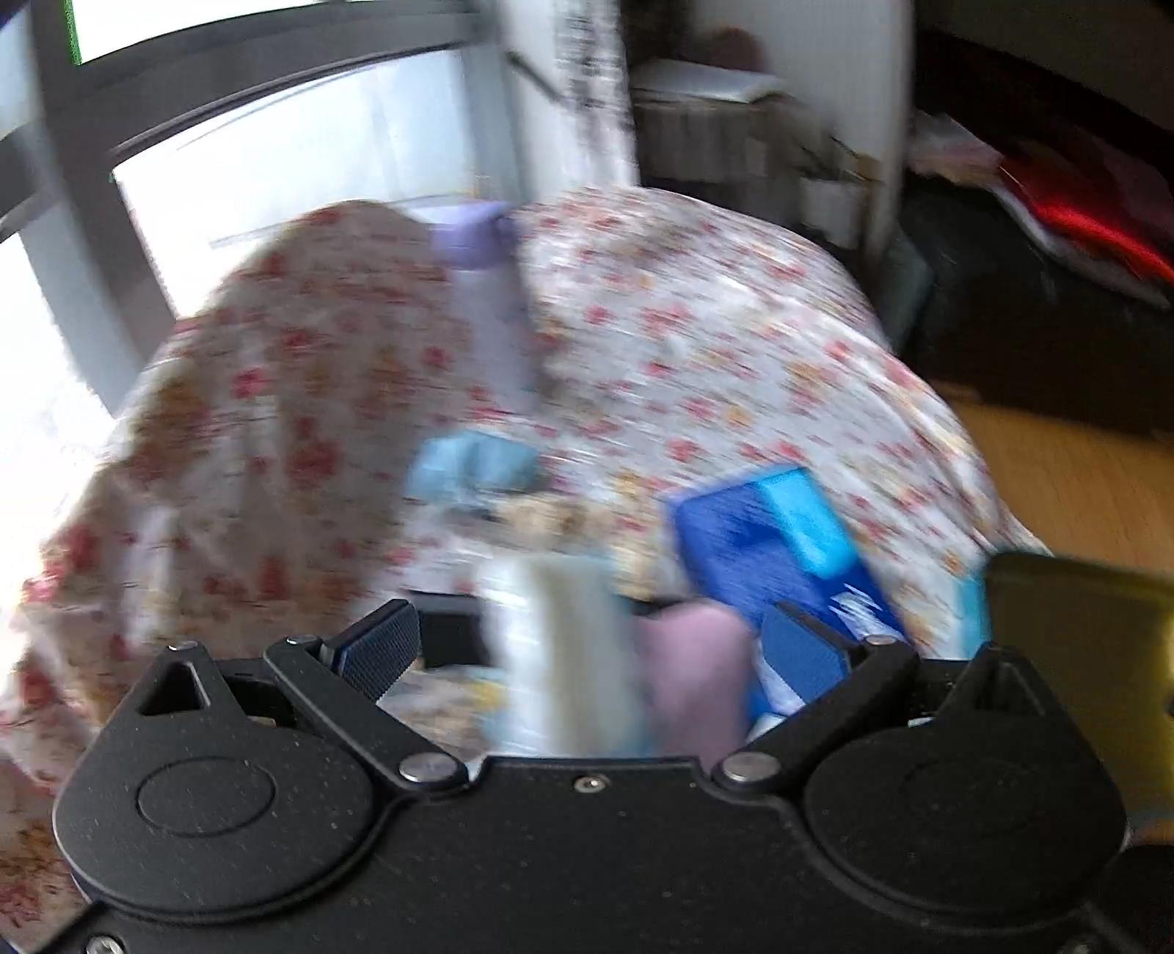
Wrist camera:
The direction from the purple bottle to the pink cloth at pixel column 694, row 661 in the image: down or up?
Down

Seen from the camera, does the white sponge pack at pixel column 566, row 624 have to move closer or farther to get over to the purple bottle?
Farther

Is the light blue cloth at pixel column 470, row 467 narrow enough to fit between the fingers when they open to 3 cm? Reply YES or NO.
NO

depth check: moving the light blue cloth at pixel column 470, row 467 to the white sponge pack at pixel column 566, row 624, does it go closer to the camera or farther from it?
Closer

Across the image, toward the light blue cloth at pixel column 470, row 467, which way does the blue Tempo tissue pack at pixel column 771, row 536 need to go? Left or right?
Left

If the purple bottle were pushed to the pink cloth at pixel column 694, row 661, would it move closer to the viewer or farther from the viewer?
Closer

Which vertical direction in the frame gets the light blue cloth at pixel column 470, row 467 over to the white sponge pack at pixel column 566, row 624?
Down

